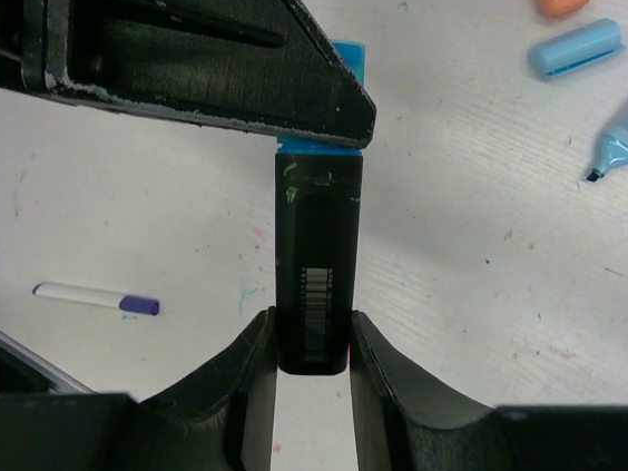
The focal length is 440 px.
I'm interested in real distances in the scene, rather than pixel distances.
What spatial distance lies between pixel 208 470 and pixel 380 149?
0.828 feet

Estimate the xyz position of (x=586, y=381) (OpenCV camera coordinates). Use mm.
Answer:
(171, 91, 269)

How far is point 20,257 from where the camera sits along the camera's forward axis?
0.395 meters

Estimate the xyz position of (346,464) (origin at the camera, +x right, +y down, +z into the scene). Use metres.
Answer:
(0.024, 0.170, 0.320)

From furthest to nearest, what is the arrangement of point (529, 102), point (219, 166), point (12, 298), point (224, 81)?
point (12, 298) → point (219, 166) → point (529, 102) → point (224, 81)

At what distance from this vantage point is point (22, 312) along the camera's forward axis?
1.312 feet

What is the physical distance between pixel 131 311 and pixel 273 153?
172 millimetres

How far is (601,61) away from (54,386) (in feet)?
1.603

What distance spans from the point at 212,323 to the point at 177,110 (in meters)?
0.255

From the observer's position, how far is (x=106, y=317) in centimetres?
37.2

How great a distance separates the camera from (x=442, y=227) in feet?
0.936

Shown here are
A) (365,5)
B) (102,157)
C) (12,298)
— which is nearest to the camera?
(365,5)

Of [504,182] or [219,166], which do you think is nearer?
[504,182]

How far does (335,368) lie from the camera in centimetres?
14.7

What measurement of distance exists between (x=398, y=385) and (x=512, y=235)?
21.8 centimetres

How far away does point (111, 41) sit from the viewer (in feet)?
0.355

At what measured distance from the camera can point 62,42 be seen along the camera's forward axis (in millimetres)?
98

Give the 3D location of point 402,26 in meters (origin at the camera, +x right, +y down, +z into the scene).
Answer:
(0.057, -0.134, 0.281)

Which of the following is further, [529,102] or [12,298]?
[12,298]

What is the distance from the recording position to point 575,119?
0.257 meters

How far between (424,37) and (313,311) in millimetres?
214

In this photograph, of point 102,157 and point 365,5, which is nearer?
point 365,5

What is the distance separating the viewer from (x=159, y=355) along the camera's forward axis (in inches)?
14.16
